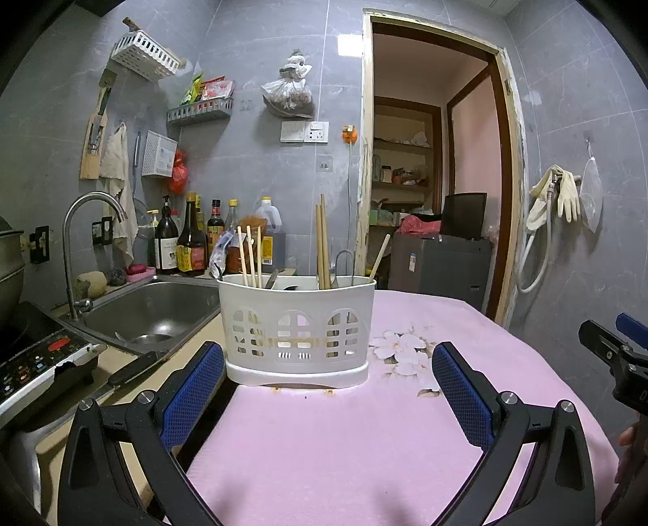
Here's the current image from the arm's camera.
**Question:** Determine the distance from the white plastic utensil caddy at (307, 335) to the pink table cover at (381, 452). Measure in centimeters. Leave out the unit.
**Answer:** 14.8

